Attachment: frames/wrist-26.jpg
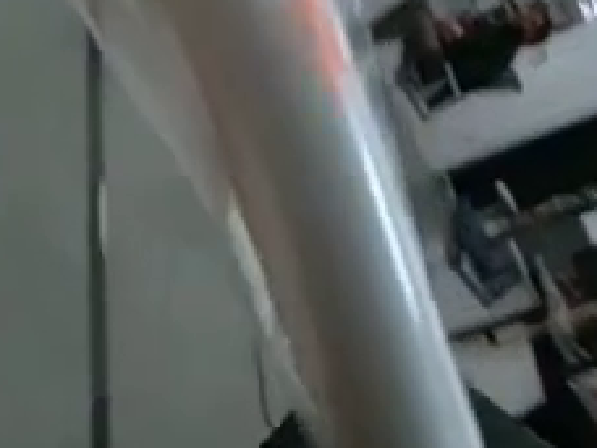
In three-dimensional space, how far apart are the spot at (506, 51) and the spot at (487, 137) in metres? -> 0.5
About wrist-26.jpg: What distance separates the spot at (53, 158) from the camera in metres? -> 2.4
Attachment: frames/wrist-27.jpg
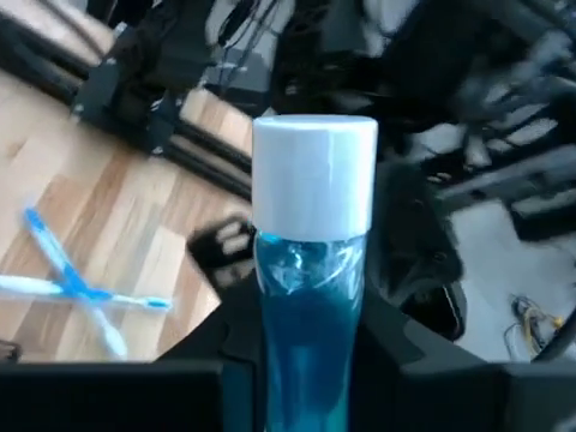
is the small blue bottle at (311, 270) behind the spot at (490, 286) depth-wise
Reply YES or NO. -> NO
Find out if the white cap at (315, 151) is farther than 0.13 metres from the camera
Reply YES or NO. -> NO
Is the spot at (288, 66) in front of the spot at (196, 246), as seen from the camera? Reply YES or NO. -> NO
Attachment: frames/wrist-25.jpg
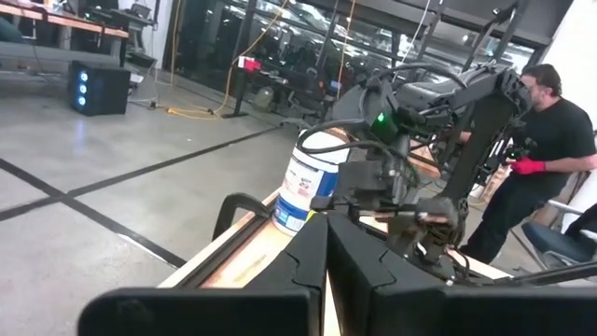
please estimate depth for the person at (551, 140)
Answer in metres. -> 1.7
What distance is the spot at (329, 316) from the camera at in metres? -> 0.5
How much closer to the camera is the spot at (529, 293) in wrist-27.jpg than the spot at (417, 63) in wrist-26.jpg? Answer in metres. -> 2.0
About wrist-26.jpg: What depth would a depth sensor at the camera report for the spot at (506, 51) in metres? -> 5.1
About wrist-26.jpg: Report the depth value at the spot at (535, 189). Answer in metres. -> 5.0
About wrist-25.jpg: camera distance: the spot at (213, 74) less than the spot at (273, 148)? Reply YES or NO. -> NO
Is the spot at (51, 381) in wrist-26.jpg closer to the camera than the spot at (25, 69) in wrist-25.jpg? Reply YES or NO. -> YES
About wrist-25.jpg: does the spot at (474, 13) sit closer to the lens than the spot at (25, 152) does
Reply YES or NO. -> NO
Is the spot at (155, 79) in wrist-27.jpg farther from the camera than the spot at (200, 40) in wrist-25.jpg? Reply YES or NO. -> NO
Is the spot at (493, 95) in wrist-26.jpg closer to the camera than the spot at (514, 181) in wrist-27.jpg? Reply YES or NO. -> NO
